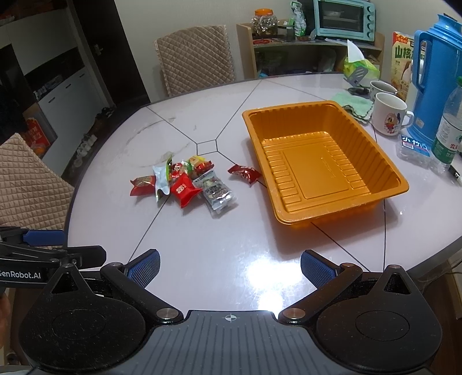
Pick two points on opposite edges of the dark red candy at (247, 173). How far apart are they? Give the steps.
Real span ≈ 5.1 cm
Edges: (233, 166), (257, 179)
Apparent span = √((257 - 233)² + (179 - 166)²) = 27 px
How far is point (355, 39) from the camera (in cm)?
91.0
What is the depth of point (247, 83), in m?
0.673
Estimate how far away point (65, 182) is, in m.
0.847
